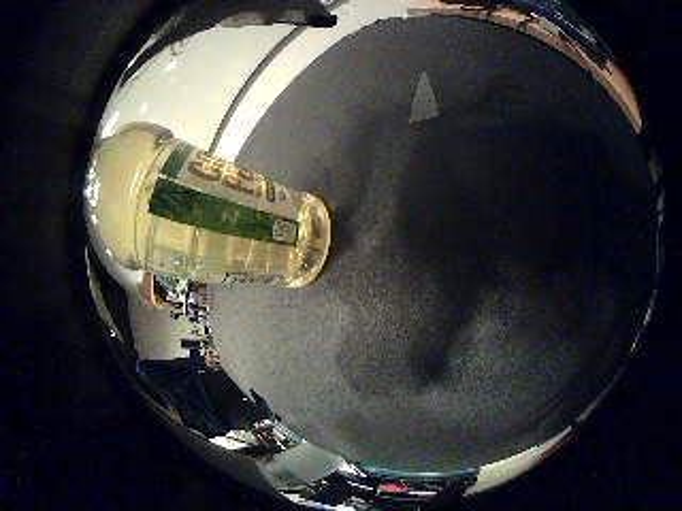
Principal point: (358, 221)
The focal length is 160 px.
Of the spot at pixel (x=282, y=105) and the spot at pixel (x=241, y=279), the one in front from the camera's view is the spot at pixel (x=241, y=279).
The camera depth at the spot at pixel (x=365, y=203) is 4.2 inches.
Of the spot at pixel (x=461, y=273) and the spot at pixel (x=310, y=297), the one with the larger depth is the spot at pixel (x=310, y=297).
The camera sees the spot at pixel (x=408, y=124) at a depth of 4.2 inches.
